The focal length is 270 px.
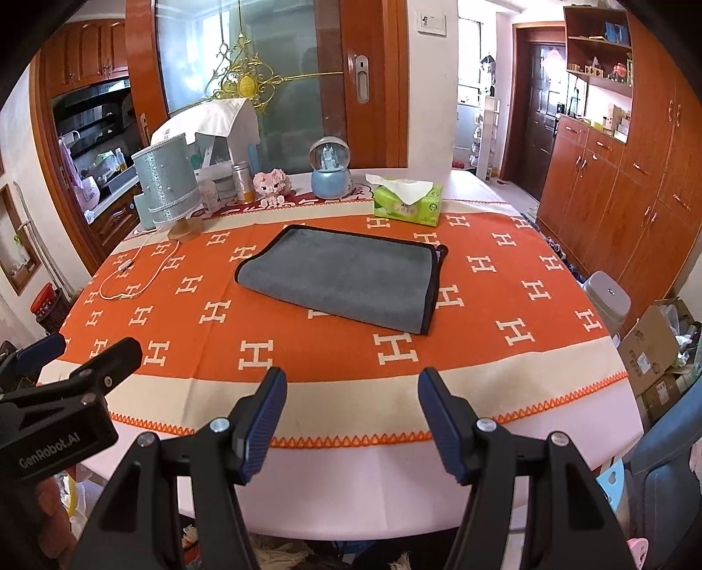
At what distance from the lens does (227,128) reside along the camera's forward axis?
0.524 m

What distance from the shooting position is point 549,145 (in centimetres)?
188.8

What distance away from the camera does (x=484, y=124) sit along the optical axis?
221.4 cm

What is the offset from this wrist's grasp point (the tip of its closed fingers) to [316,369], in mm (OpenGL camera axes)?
(-41, -42, -174)

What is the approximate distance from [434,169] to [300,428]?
2.713 feet

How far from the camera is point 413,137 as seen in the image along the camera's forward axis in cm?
71.6

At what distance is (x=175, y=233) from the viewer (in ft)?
1.738

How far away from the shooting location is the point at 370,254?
432 millimetres

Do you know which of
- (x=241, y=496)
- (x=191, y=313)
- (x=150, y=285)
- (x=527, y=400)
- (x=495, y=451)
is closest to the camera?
(x=495, y=451)

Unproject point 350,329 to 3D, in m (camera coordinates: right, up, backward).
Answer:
(-0.001, -0.036, -0.342)

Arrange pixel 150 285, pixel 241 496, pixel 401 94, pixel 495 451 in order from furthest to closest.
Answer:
pixel 401 94
pixel 150 285
pixel 241 496
pixel 495 451

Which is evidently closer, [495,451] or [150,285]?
[495,451]

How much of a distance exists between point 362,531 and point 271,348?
23.8cm

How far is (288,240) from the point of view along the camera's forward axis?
47.2 cm

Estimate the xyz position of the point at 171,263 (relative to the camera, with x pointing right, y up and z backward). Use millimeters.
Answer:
(-385, 81, -476)

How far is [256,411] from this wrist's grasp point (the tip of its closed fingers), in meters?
0.055

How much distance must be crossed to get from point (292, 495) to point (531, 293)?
43.6cm

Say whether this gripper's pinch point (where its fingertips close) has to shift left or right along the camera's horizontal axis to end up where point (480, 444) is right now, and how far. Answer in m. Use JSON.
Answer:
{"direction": "right", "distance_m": 0.042}

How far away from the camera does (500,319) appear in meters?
0.338

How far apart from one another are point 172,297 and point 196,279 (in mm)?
57

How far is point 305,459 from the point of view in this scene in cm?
23.1

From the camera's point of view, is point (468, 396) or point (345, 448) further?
point (468, 396)

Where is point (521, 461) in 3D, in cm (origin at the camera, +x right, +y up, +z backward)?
(5.6, -5.3, -6.4)

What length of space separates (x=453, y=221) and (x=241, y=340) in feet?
1.515

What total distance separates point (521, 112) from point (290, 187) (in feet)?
10.530

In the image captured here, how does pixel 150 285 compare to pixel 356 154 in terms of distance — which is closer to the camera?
pixel 150 285

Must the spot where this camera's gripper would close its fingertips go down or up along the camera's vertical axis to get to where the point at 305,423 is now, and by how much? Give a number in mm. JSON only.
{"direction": "down", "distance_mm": 91}
